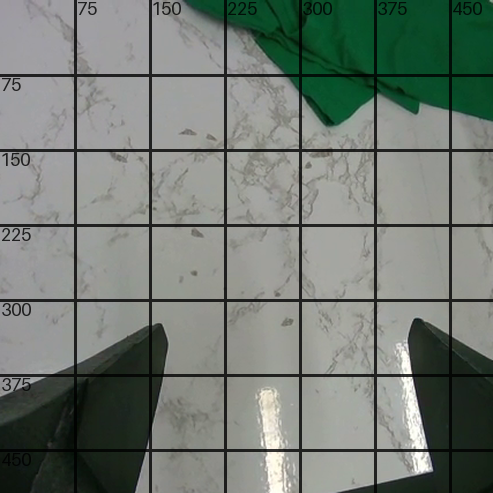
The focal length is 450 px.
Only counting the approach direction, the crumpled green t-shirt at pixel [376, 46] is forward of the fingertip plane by 412 mm.
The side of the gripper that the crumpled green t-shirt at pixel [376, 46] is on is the right.
